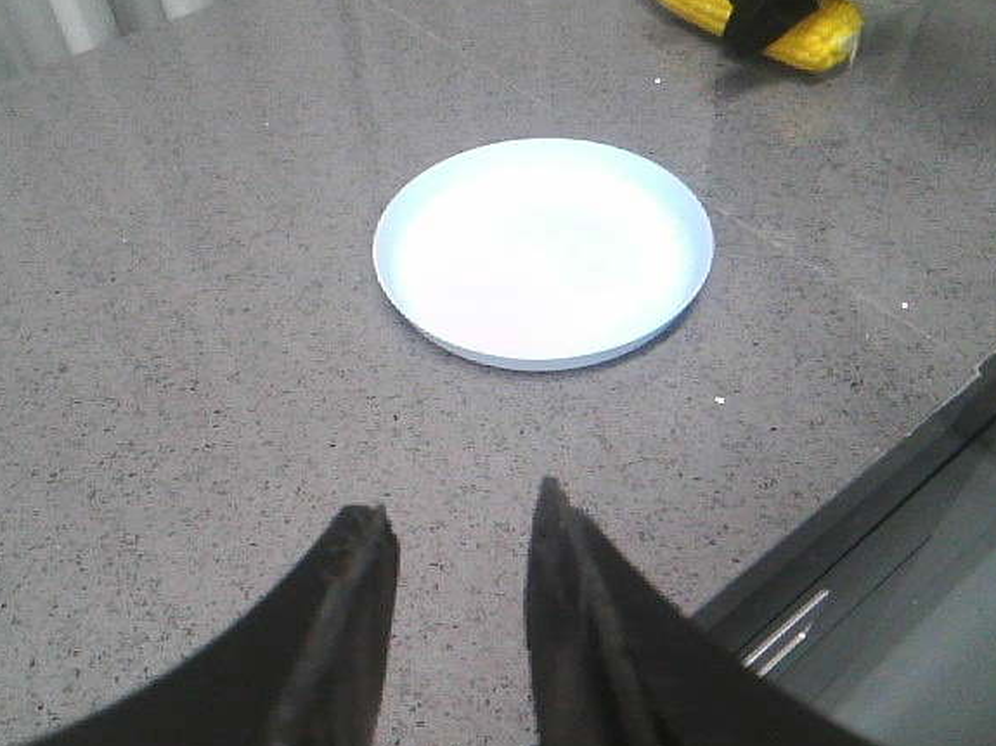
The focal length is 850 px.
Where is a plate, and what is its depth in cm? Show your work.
Location: (529, 253)
Edge pixels: (375, 254), (711, 254)
Apparent size = 711 - 375 = 336 px
Actual size: about 17.9 cm
Depth = focal length * actual size / apparent size = 850 * 17.9 / 336 = 45.3 cm
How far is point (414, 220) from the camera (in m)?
0.494
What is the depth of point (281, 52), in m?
0.658
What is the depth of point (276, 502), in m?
0.382
